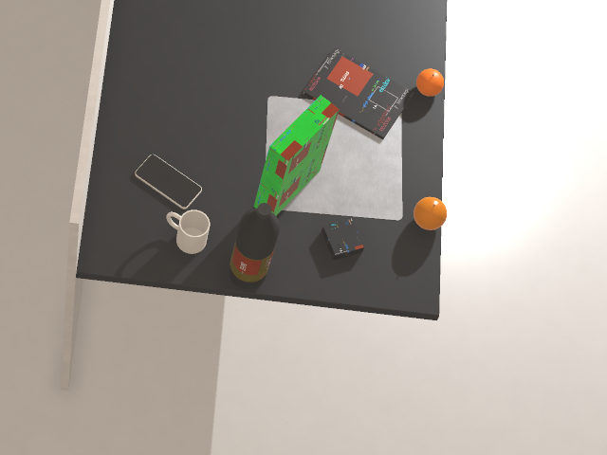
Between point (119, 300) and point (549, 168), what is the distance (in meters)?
1.33

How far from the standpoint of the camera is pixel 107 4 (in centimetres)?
378.2

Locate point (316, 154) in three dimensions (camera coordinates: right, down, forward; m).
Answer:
(0.029, -0.167, 3.822)

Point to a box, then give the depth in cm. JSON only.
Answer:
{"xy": [296, 155], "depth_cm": 366.5}

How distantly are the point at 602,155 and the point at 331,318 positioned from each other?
1.01 meters

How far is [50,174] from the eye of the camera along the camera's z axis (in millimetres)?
4636

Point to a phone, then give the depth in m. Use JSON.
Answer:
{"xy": [168, 181], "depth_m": 3.883}

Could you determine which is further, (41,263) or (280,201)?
(41,263)

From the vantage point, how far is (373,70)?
410.9 cm

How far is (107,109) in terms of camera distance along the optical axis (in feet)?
12.98

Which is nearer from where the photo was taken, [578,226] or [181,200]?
[181,200]

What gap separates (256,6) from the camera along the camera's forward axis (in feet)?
13.64

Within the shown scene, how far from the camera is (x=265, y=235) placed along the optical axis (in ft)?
11.74

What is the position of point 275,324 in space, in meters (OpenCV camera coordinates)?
(-0.076, 0.265, 4.527)

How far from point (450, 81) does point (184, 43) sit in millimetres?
1162

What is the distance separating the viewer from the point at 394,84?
161.36 inches

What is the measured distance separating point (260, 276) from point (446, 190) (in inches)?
46.95

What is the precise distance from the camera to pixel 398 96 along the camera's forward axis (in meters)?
4.08

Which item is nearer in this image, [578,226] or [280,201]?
[280,201]
